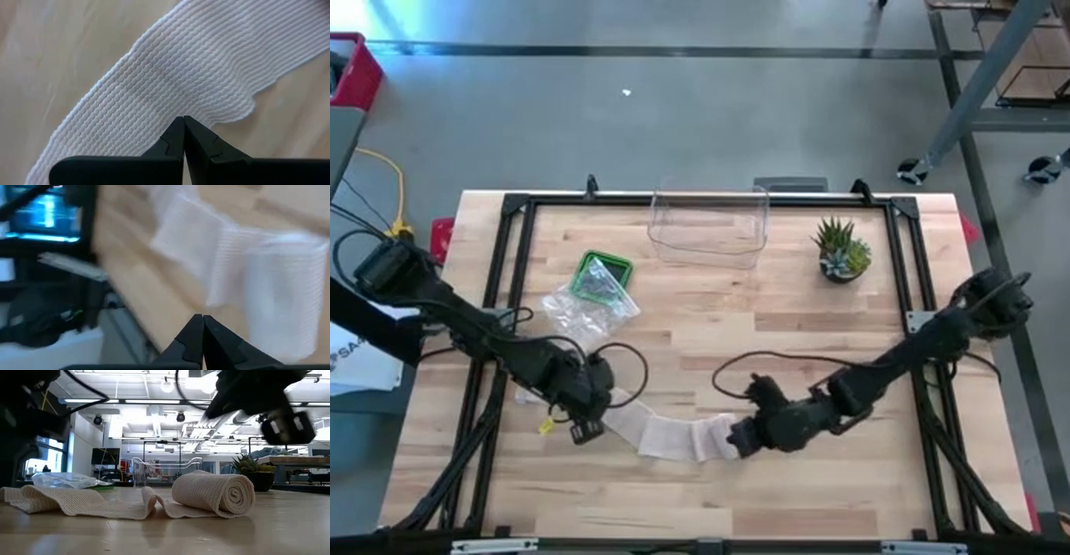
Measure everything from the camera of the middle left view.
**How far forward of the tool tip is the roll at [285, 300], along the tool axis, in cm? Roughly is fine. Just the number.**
5

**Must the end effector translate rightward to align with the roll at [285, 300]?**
Yes.

